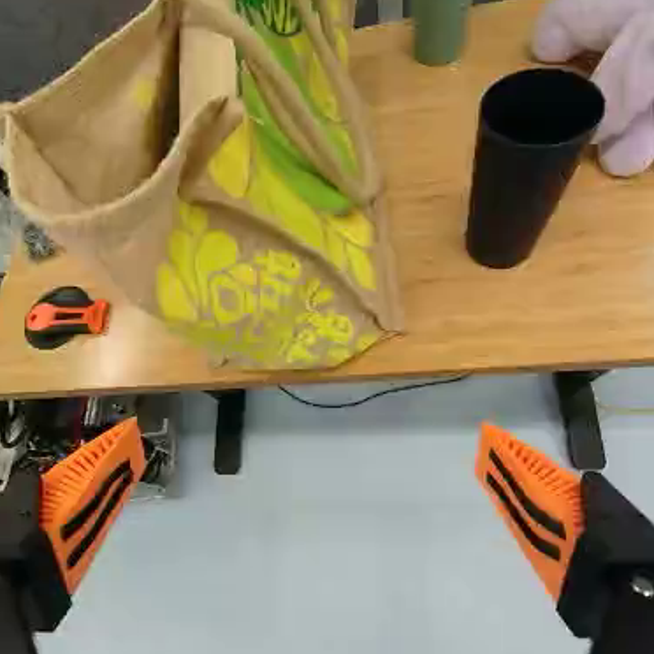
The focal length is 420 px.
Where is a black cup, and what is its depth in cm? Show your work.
Position in the image: (530, 169)
Endpoints: (476, 142), (564, 187)
Apparent span = sqrt((564 - 476)**2 + (187 - 142)**2) = 99 px
True span ~ 8.0 cm
Distance = focal length * true span / apparent span = 420 * 8.0 / 99 = 33.9 cm
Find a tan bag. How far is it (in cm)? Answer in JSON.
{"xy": [275, 248], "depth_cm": 30.8}
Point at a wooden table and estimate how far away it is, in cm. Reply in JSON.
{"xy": [468, 319], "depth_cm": 42.8}
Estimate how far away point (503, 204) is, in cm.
35.9
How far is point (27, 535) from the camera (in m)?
0.08
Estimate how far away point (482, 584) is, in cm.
83.6
